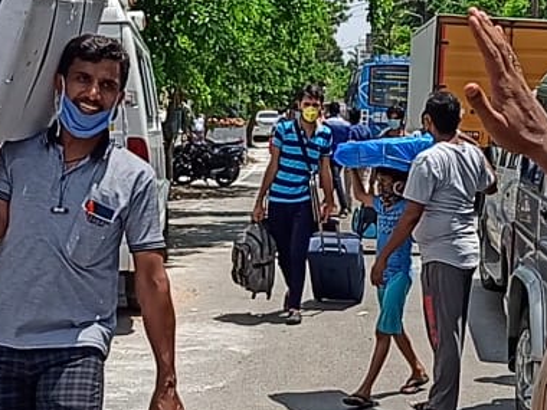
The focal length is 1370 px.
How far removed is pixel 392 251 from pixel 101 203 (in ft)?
12.0

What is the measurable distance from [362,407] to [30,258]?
414 centimetres

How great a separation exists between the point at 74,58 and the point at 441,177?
3.52 metres

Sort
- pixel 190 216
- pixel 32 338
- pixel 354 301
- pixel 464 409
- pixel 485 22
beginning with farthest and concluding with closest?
pixel 190 216 → pixel 354 301 → pixel 464 409 → pixel 32 338 → pixel 485 22

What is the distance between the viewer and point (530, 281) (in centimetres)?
699

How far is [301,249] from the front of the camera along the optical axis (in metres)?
10.8

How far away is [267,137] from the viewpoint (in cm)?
5458

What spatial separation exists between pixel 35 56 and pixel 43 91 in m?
0.10

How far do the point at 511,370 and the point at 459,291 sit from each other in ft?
2.23

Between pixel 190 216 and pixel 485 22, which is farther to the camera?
pixel 190 216

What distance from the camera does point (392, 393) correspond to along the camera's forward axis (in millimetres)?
8288

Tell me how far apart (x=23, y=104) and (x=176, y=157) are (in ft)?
81.5

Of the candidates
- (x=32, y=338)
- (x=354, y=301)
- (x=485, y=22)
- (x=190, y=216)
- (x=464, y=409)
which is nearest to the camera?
(x=485, y=22)

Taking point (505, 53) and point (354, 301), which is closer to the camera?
point (505, 53)

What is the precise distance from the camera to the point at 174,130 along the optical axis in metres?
22.7

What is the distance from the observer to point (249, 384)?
337 inches

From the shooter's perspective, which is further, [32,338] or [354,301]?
[354,301]

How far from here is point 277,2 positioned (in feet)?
60.6

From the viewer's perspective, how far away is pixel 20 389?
398 cm

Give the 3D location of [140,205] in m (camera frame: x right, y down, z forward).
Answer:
(-0.40, 0.00, 4.17)

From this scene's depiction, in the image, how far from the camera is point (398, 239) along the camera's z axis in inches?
293

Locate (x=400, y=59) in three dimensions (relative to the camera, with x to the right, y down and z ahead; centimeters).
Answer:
(330, -376, 3560)

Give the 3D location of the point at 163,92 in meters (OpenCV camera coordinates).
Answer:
(-1.34, -1.37, 16.96)
